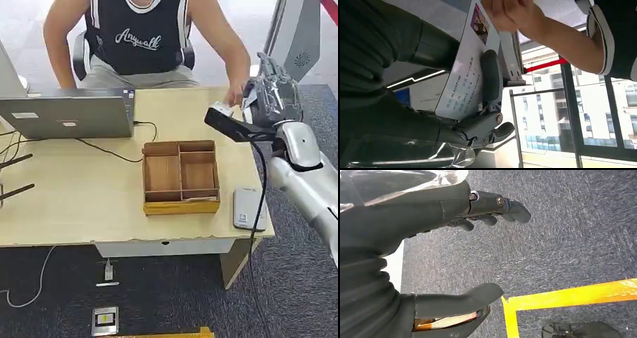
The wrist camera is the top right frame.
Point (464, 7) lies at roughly 71 inches from the camera.
